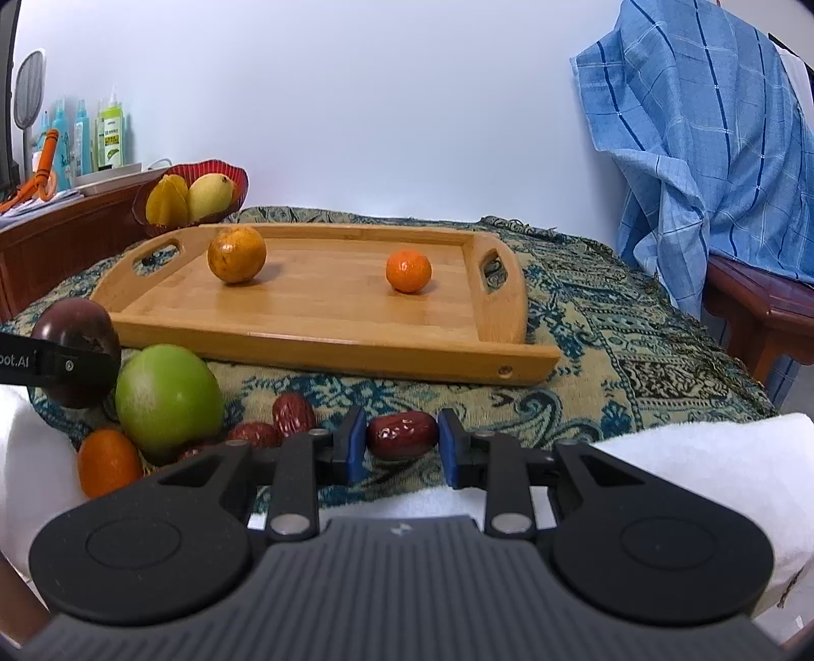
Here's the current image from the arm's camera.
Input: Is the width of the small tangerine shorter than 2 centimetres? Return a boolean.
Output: False
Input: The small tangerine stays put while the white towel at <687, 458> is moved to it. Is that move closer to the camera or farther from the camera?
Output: Farther
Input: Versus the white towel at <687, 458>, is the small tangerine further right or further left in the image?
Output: Left
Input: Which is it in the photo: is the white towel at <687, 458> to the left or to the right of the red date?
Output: Right
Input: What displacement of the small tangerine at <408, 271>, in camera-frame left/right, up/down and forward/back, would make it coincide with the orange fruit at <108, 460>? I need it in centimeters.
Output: 13.7 centimetres to the left, 10.3 centimetres down, 17.0 centimetres back
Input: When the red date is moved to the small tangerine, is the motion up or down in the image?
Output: Up
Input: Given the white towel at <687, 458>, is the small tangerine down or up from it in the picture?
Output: Up
